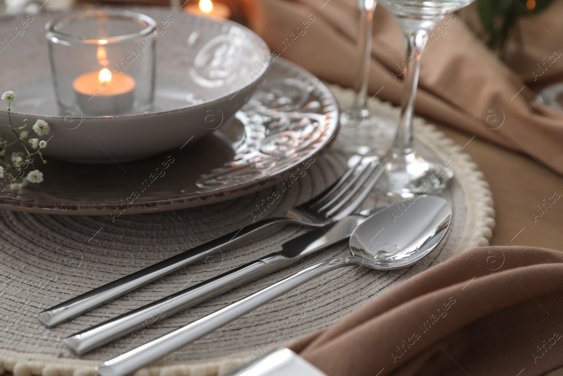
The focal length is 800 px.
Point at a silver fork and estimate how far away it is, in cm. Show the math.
Position in the image: (299, 215)
Opposite edges: (40, 319), (380, 170)
Size in the image = sqrt((380 - 40)**2 + (319 - 170)**2) = 371 px
True size ~ 19.3 cm
Distance from the camera = focal length * true size / size in the image = 800 * 19.3 / 371 = 41.6 cm
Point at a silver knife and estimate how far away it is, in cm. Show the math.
Position in the image: (215, 284)
Opposite edges: (71, 347), (380, 208)
Size in the image = sqrt((380 - 71)**2 + (347 - 208)**2) = 339 px
True size ~ 15.4 cm
Distance from the camera = focal length * true size / size in the image = 800 * 15.4 / 339 = 36.3 cm
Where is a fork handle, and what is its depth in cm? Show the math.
Position in the image: (143, 276)
Opposite edges: (42, 321), (289, 220)
Size in the image = sqrt((289 - 42)**2 + (321 - 220)**2) = 267 px
True size ~ 12.3 cm
Distance from the camera = focal length * true size / size in the image = 800 * 12.3 / 267 = 36.9 cm
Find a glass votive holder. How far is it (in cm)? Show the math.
Position in the image: (103, 61)
Opposite edges: (47, 23), (153, 95)
Size in the image = sqrt((153 - 47)**2 + (95 - 23)**2) = 128 px
True size ~ 7.8 cm
Distance from the camera = focal length * true size / size in the image = 800 * 7.8 / 128 = 48.8 cm
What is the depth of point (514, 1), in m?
0.570
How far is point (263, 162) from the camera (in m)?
0.439
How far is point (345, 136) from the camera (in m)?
0.525
